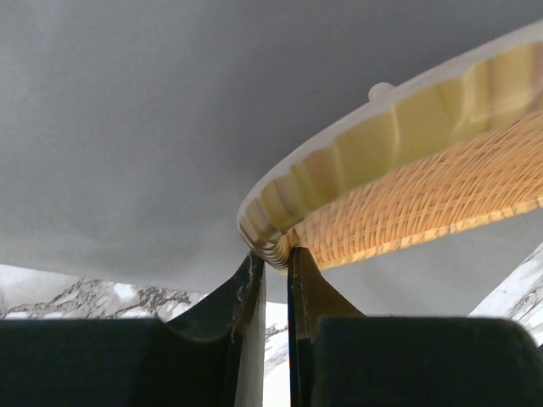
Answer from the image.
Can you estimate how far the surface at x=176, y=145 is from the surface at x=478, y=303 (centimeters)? 27.8
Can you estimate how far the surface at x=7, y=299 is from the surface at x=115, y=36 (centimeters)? 15.9
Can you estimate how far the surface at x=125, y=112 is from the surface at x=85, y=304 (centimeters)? 12.6
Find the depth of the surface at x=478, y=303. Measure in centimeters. 29.9
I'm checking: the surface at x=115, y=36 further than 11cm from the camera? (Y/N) Y
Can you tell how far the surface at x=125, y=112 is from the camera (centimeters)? 16.3
